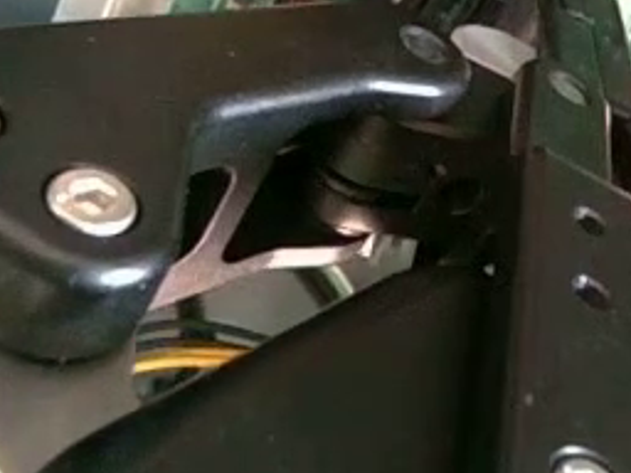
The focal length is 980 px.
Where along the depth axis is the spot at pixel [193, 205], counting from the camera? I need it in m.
Depth: 0.103 m.
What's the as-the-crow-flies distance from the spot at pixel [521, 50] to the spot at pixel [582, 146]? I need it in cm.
The distance is about 2.7 cm.
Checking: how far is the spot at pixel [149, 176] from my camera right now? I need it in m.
0.082 m.
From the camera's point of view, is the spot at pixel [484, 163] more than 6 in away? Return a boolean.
False
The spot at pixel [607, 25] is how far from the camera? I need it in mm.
Approximately 145 mm.
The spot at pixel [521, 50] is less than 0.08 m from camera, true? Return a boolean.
False
